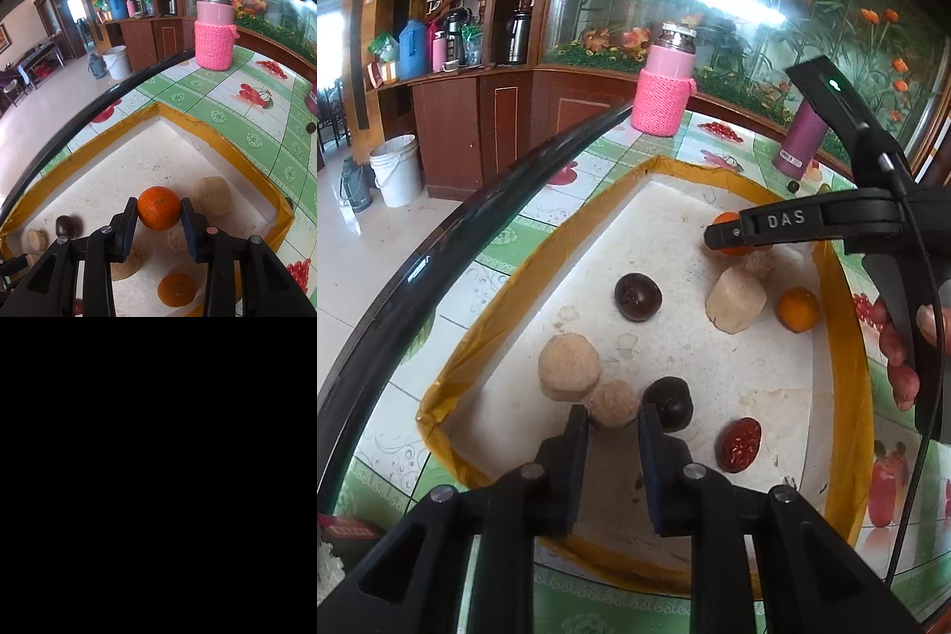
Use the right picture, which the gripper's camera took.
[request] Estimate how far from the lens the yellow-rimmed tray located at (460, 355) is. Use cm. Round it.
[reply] approx. 10 cm
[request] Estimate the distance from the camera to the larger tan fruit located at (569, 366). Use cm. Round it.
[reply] approx. 13 cm
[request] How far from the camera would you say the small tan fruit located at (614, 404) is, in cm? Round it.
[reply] approx. 12 cm
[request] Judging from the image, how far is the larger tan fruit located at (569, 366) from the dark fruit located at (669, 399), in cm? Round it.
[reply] approx. 5 cm
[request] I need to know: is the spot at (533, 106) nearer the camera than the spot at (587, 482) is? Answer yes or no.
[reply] no
